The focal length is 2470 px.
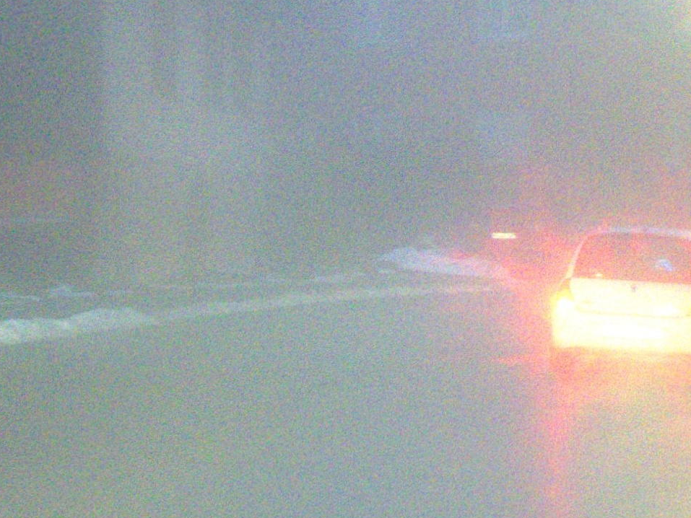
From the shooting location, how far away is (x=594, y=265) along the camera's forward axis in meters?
22.3

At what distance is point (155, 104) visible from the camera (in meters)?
33.5

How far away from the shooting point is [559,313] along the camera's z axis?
22.3 metres

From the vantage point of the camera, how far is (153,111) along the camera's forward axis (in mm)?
33384

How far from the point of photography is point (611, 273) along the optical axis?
22172mm

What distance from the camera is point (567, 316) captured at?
22.2m

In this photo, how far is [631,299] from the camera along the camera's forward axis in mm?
22117

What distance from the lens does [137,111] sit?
3288 centimetres

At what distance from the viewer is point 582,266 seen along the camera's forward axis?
73.2 feet

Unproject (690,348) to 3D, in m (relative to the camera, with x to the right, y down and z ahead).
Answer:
(3.06, 0.78, 21.93)

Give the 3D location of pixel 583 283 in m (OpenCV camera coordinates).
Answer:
(2.15, 0.22, 22.33)
